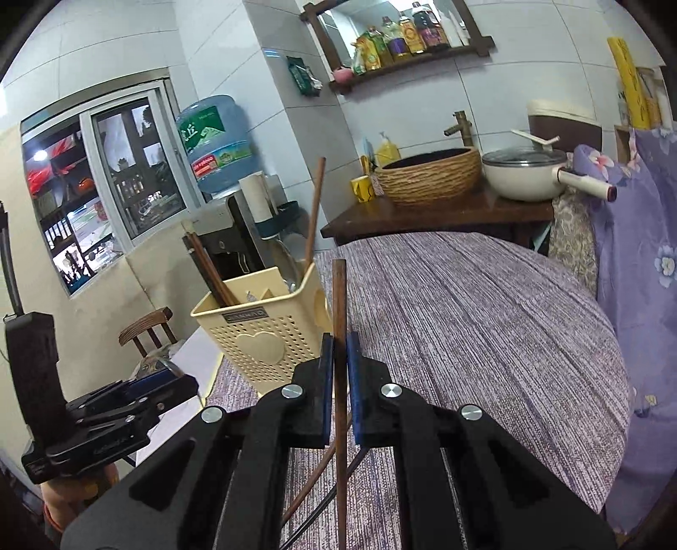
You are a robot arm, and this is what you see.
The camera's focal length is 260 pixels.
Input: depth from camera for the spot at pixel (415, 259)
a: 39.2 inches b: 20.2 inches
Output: b: 20.2 inches
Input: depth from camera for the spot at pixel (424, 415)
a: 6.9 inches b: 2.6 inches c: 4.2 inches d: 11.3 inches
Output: b: 2.6 inches
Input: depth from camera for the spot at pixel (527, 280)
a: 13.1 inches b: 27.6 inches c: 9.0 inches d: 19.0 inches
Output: a: 13.1 inches
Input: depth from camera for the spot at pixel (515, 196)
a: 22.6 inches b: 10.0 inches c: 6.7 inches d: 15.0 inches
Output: a: 22.6 inches
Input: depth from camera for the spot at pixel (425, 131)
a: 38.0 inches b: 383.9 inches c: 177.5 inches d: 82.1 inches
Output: a: 38.0 inches
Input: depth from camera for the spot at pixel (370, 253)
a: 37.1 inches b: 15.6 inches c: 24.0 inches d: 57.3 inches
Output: c: 24.0 inches
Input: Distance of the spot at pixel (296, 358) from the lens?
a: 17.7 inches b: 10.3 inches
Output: b: 10.3 inches
